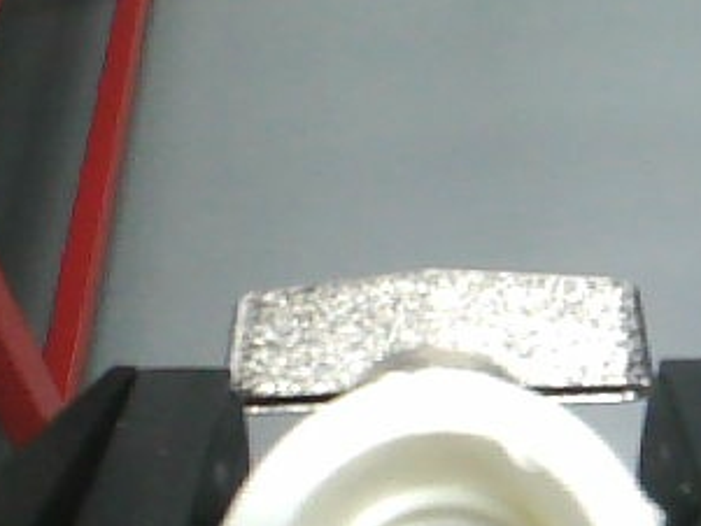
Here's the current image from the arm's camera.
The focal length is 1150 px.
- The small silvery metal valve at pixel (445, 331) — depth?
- It's about 181 mm away.
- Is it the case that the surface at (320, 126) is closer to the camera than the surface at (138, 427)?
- no
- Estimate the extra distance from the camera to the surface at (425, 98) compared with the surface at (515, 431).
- About 1626 mm further away.
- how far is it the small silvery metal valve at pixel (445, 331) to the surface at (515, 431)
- About 69 mm.
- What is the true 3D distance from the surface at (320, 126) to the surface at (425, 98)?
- ~167 mm
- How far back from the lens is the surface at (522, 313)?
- I'd estimate 187 mm.
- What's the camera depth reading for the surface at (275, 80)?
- The surface at (275, 80) sits about 1791 mm away.
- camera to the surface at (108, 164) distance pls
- Close to 1514 mm.
